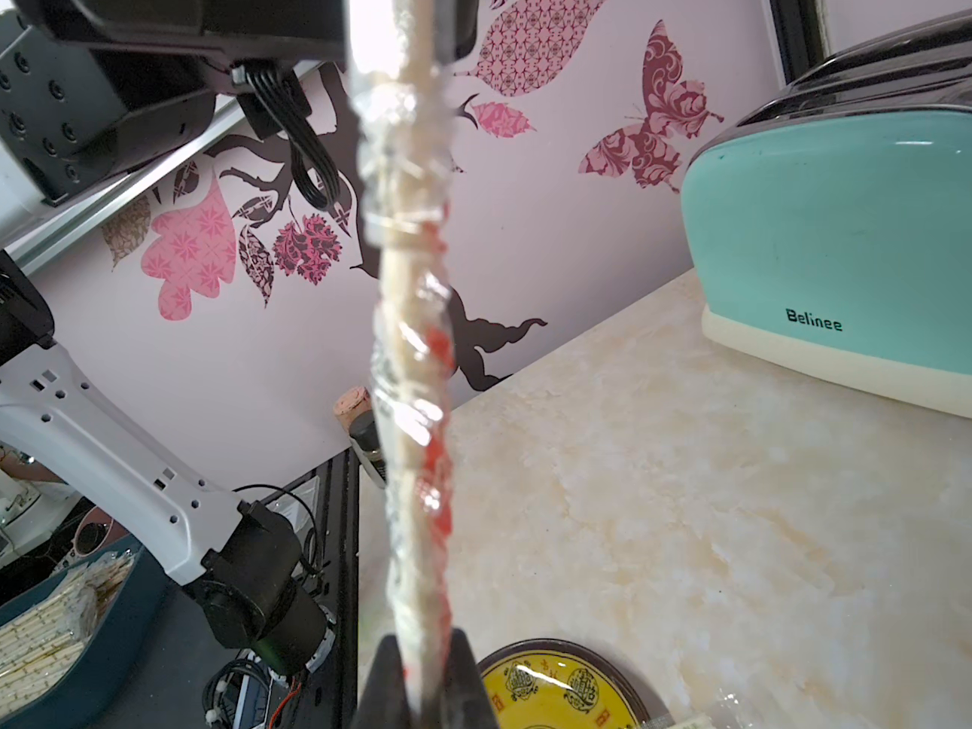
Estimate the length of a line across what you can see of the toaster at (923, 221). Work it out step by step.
Actual size ≈ 24.4 cm
Opposite edges: (923, 24), (923, 405)
Apparent size = 405 − 24 = 381 px
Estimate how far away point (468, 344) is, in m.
0.729
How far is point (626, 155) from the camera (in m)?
0.654
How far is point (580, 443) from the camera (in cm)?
51.7
